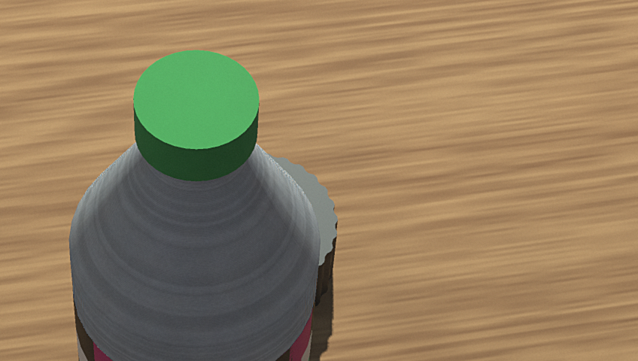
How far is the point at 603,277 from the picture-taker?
66.7 cm

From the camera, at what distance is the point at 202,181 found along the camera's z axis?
17.98 inches

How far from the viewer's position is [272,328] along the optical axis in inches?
19.19

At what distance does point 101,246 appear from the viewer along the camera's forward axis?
0.481 m

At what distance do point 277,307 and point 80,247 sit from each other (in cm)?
5.3

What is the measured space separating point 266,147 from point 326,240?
0.218 feet

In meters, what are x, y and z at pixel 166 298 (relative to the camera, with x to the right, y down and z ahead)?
(-0.038, 0.030, 0.475)

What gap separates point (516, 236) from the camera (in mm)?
675

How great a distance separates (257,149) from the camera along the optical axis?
18.81 inches

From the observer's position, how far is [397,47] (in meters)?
0.723

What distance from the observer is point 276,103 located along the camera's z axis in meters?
0.704

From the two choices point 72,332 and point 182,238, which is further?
point 72,332

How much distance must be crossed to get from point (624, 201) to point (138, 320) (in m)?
0.262

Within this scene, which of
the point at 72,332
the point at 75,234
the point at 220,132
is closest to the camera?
the point at 220,132

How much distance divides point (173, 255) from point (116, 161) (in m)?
0.035

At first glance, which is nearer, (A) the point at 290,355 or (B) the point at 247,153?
(B) the point at 247,153

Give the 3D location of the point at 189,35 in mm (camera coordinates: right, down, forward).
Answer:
(-49, -55, 721)
